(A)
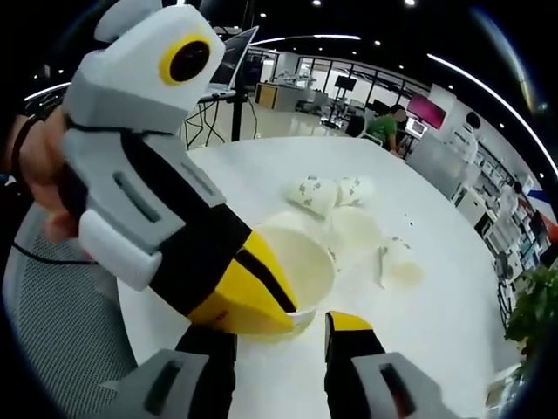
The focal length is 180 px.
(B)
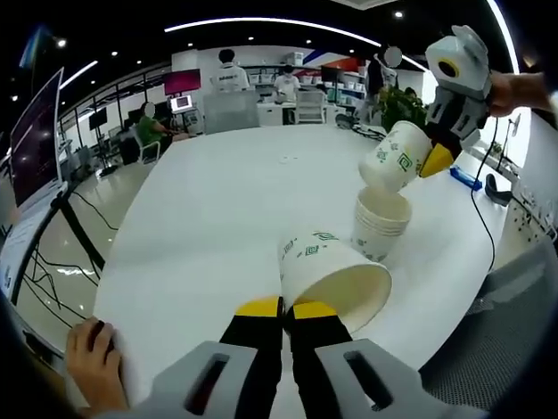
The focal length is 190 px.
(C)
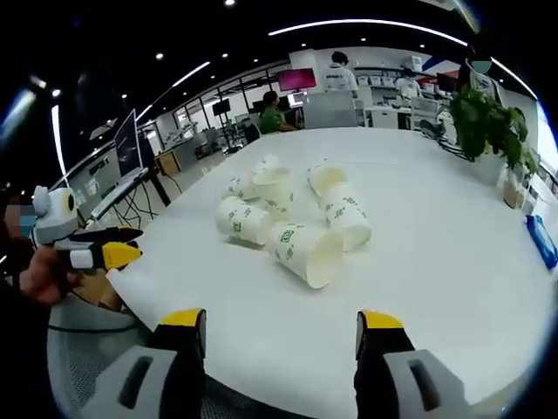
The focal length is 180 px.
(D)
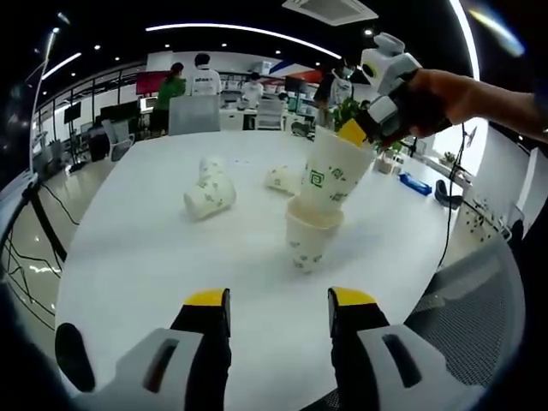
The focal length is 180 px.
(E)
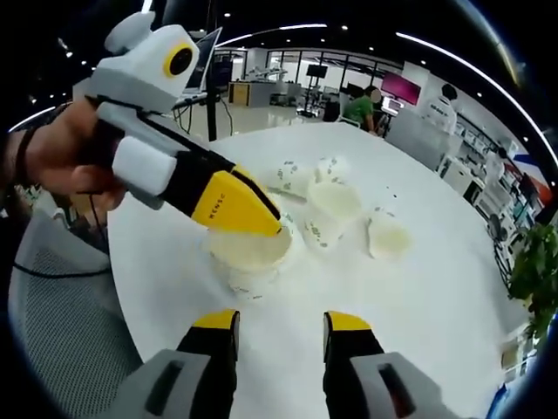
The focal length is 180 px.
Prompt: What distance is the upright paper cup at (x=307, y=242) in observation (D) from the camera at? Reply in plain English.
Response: The distance between the camera and the upright paper cup at (x=307, y=242) in observation (D) comes out to 21.5 cm.

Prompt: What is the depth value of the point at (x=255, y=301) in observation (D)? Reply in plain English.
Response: The depth of the point at (x=255, y=301) in observation (D) is 20.8 cm.

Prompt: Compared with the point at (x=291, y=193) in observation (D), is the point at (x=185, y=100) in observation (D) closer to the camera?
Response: No

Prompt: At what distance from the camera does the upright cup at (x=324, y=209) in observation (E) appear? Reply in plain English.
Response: The camera sees the upright cup at (x=324, y=209) in observation (E) at a depth of 21.4 cm.

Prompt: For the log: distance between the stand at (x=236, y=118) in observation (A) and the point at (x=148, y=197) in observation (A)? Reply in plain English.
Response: Between the stand at (x=236, y=118) in observation (A) and the point at (x=148, y=197) in observation (A), the distance is 70.2 cm.

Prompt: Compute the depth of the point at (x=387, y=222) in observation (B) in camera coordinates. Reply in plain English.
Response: The z-distance from the camera to the point at (x=387, y=222) in observation (B) is 19.1 cm.

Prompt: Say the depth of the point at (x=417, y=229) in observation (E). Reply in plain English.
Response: The depth of the point at (x=417, y=229) in observation (E) is 33.8 cm.

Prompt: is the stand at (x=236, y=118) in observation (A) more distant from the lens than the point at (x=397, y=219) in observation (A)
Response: Yes

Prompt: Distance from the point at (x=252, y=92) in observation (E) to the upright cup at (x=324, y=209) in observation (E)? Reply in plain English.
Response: The upright cup at (x=324, y=209) in observation (E) and the point at (x=252, y=92) in observation (E) sit about 445.8 cm from each other.

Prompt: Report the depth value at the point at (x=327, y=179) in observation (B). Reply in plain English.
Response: Along the camera's viewing axis, the point at (x=327, y=179) in observation (B) is 48.6 cm out.

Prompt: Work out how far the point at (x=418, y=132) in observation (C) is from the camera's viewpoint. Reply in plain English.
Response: The distance from the camera to the point at (x=418, y=132) in observation (C) is 75.3 cm.

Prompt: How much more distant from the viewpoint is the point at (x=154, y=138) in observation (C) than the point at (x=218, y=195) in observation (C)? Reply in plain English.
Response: Along the optical axis, the point at (x=154, y=138) in observation (C) is offset behind the point at (x=218, y=195) in observation (C) by 387.6 cm.

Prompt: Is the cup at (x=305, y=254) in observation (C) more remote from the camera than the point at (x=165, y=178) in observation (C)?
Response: No

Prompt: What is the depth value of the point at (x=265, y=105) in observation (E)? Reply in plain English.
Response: In camera coordinates, the point at (x=265, y=105) in observation (E) has a depth of 391.2 cm.

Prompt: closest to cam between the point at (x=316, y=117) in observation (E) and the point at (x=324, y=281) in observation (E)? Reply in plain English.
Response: Depth-wise, of the point at (x=316, y=117) in observation (E) and the point at (x=324, y=281) in observation (E), the nearer is the point at (x=324, y=281) in observation (E).

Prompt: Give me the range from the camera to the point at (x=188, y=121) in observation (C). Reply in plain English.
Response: The z-distance from the camera to the point at (x=188, y=121) in observation (C) is 443.3 cm.

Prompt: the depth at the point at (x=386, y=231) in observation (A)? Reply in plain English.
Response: The range from the camera to the point at (x=386, y=231) in observation (A) is 34.8 cm.

